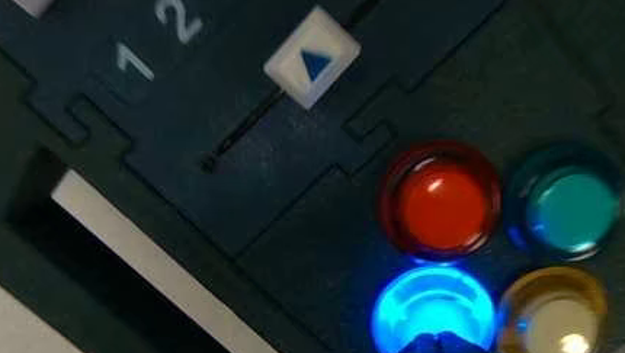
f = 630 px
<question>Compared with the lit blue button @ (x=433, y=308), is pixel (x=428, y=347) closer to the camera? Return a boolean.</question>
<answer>True</answer>
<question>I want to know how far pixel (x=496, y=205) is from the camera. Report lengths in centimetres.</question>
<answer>Approx. 15.6 cm.</answer>
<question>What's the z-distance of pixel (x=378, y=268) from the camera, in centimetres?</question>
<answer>Approx. 16.4 cm.</answer>
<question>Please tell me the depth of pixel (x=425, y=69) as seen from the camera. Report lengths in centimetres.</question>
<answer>Approx. 15.5 cm.</answer>
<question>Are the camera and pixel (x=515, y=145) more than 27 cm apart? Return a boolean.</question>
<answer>False</answer>
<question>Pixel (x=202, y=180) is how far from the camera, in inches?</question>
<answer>Approx. 6.4 in.</answer>
